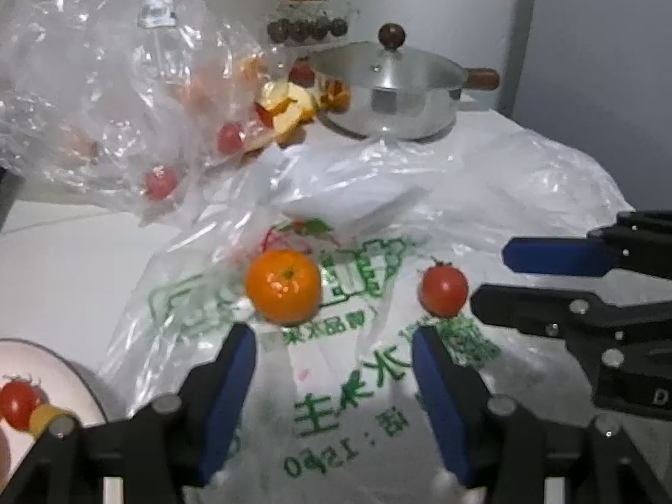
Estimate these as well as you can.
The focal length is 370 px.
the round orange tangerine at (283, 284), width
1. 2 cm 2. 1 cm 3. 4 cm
3.
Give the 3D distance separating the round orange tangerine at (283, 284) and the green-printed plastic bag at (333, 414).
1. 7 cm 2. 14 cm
1.
